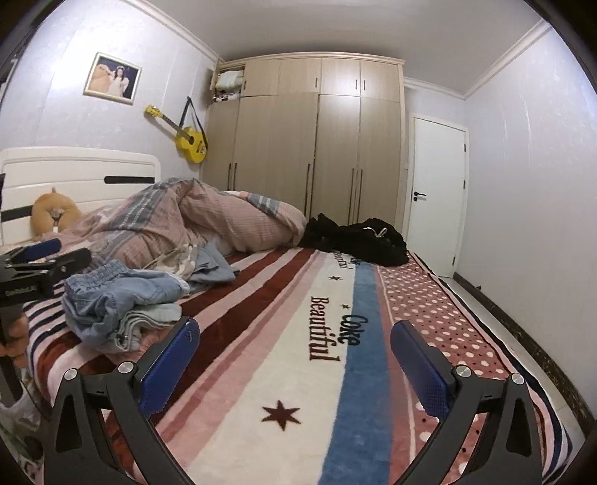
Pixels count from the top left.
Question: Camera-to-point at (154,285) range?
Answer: Somewhere near 1.2 feet.

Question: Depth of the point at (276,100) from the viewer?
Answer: Maybe 6.5 feet.

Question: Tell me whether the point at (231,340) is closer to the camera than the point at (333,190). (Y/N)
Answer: Y

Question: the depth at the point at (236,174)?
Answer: Roughly 7.4 feet.

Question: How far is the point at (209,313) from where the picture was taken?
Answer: Looks like 1.7 feet.

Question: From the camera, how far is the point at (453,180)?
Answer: It's roughly 7.3 feet from the lens.

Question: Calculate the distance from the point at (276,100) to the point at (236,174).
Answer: Estimated: 2.9 feet.

